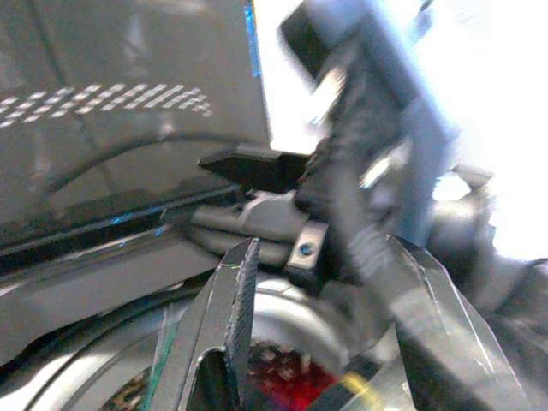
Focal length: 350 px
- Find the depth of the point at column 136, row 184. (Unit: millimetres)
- 404 millimetres
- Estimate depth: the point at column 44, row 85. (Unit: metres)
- 0.327 metres
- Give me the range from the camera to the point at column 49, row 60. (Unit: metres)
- 0.324 metres
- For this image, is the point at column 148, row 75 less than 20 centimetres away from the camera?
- no
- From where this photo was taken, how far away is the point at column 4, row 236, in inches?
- 13.9 inches
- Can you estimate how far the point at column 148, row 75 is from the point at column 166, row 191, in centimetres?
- 13.3 centimetres
